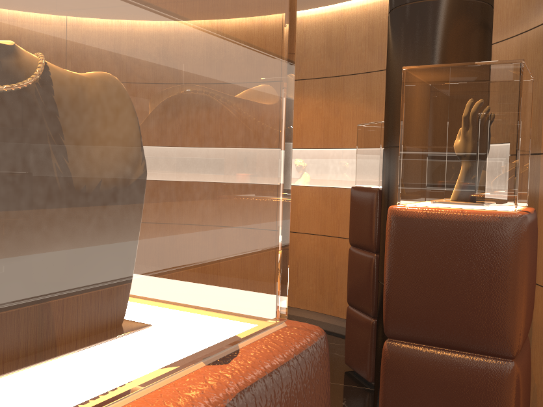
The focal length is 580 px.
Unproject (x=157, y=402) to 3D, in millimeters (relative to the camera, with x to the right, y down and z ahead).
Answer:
(-57, 100, 290)

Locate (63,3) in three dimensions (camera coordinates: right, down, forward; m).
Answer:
(-0.09, -0.08, 0.24)

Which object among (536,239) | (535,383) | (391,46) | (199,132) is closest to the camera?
(199,132)

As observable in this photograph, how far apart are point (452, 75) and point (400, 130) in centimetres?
25

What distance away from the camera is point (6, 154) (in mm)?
217

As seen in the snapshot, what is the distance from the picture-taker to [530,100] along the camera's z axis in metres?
2.16

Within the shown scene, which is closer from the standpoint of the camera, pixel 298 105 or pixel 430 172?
pixel 430 172

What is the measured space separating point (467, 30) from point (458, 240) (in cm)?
176

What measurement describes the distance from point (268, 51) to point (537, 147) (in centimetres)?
379

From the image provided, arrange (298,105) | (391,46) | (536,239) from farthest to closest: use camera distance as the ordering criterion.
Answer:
(298,105) → (391,46) → (536,239)

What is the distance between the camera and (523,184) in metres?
2.09

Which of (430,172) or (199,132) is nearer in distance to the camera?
(199,132)

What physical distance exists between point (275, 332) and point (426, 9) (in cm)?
323

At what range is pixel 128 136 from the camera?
28 cm

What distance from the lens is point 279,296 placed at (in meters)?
0.43

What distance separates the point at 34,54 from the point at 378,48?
5.66 meters

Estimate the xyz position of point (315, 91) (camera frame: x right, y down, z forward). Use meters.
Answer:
(0.46, -1.20, 6.14)

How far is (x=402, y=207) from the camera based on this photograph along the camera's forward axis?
2077mm

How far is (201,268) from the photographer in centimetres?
34

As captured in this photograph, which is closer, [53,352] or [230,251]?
[53,352]

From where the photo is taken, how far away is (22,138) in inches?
8.8

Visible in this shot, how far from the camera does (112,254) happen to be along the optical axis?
0.27 meters

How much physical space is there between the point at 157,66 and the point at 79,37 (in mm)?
53
